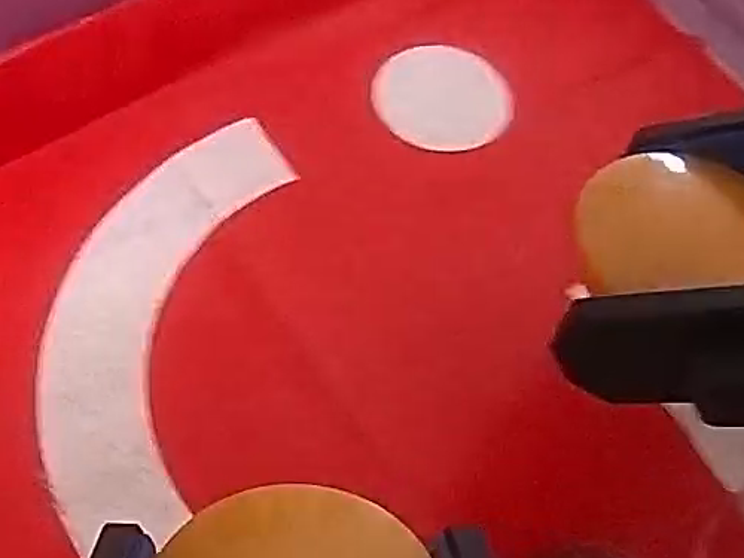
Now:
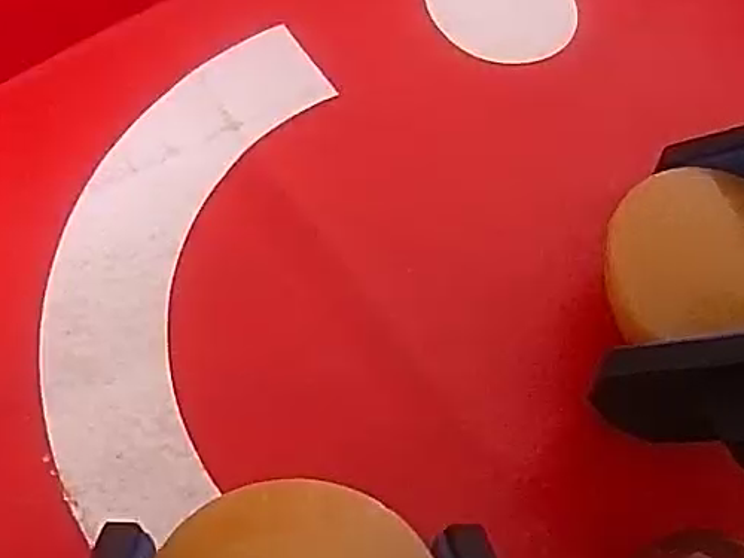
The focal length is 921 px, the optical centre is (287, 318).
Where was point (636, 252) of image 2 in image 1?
moved
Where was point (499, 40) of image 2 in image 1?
[437, 131]
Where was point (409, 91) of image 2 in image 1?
[358, 175]
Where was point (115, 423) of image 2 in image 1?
[100, 449]
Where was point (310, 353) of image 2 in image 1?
[265, 395]
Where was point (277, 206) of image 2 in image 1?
[241, 272]
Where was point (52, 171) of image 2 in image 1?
[51, 240]
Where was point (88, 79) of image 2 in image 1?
[83, 162]
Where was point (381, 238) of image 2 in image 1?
[329, 301]
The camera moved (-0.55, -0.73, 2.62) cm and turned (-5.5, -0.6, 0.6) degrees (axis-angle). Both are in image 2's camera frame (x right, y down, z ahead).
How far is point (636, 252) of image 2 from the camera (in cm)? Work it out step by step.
In image 1: it moved, so can't triangulate
Depth by eye ≈ 13.2 cm
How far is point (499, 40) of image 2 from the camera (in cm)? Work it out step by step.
In image 1: (437, 131)
Lens distortion: too large to triangulate
Depth by eye ≈ 16.9 cm
